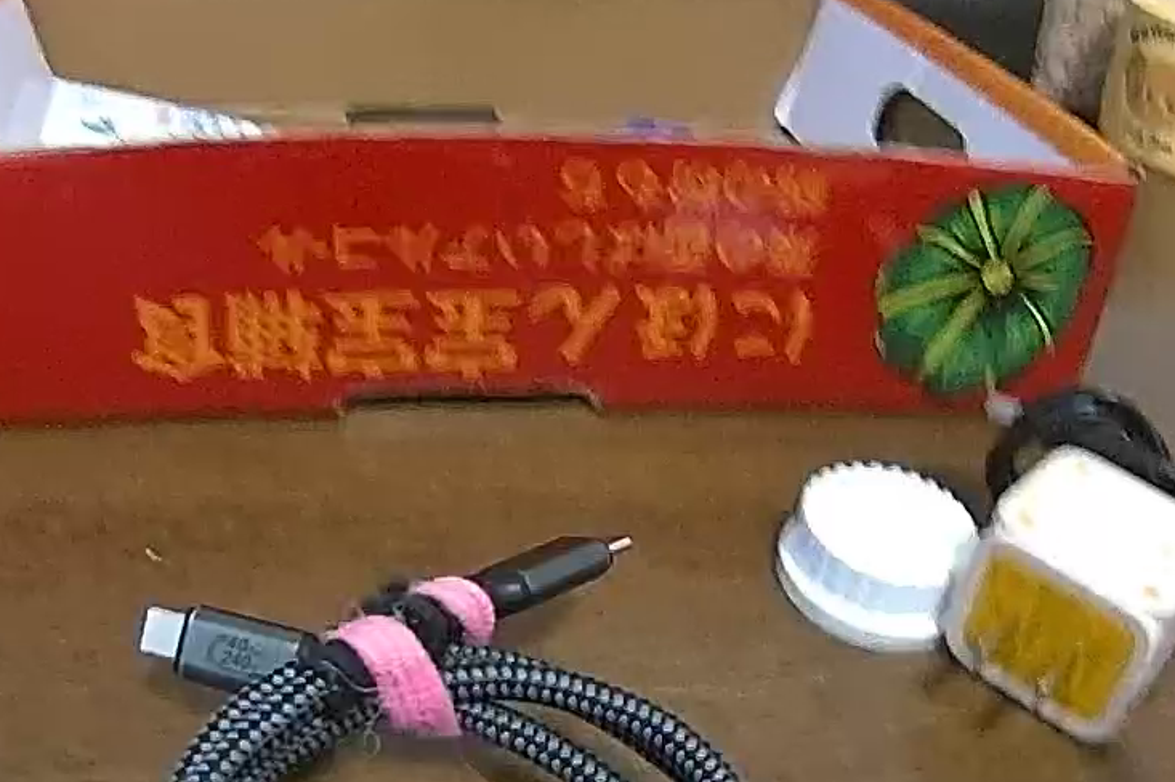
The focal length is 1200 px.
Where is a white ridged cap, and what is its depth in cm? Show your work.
Location: (871, 547)
Endpoints: (787, 520), (949, 583)
Apparent size = √((949 - 787)² + (583 - 520)²) = 174 px
True size ≈ 3.4 cm
Distance from the camera = focal length · true size / apparent size = 1200 · 3.4 / 174 = 23.4 cm
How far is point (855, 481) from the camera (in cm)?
23.6
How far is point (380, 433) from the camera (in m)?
0.272
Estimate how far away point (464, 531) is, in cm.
24.3
